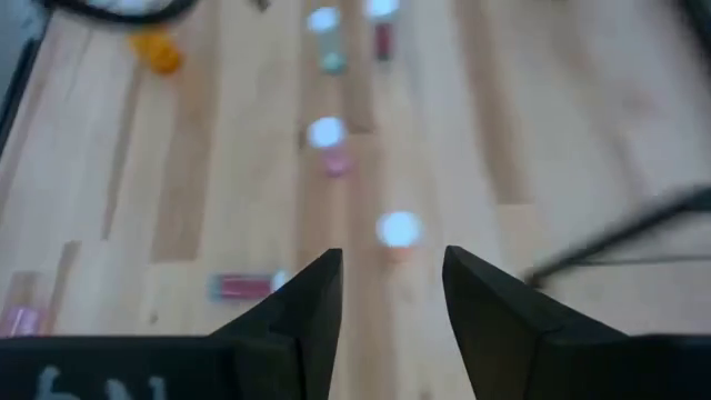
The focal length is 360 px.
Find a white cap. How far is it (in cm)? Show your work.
Position in the image: (327, 129)
Edge pixels: (308, 132), (344, 132)
Size in the image = 344 - 308 = 36 px
Physical size ≈ 2.9 cm
Depth = focal length * physical size / size in the image = 360 * 2.9 / 36 = 29.0 cm
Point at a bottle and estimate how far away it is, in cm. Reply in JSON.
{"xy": [324, 18], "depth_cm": 32.9}
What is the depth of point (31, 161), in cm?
37.6
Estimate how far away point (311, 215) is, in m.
0.327
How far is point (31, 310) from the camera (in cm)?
31.5
